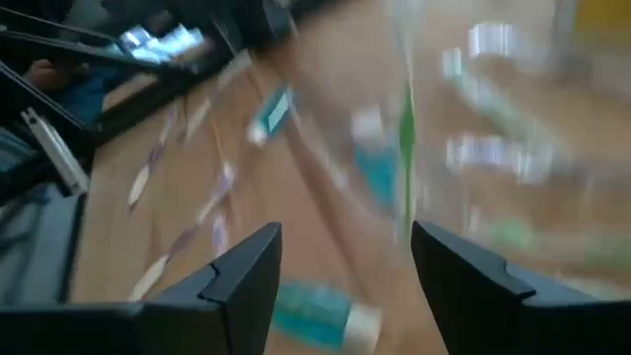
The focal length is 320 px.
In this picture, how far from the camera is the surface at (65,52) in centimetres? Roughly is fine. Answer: 46 centimeters.
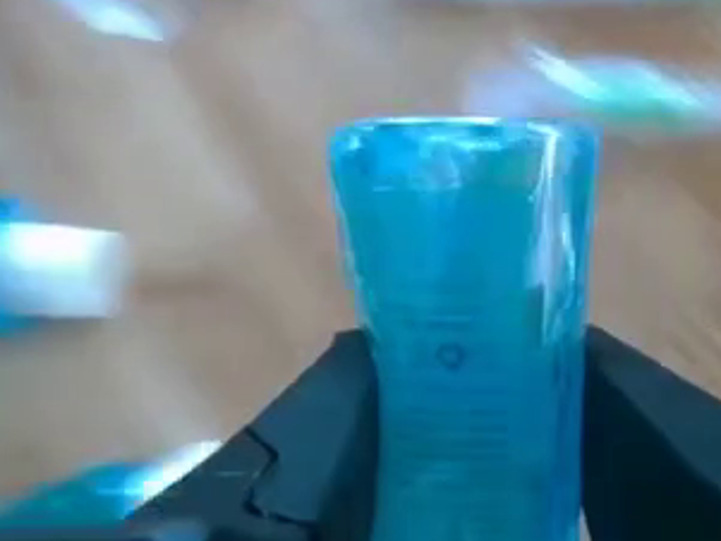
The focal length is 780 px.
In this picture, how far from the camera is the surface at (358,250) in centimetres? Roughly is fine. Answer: 9 centimeters.
